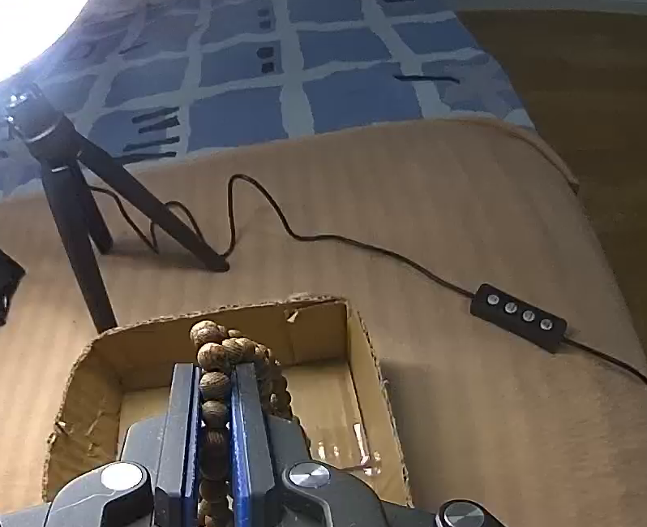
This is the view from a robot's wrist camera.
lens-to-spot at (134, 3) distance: 0.866 m.
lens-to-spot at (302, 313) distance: 0.282 m.
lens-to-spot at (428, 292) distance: 0.350 m.
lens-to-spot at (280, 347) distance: 0.303 m.
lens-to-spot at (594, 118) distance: 1.014 m.
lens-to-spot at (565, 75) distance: 1.136 m.
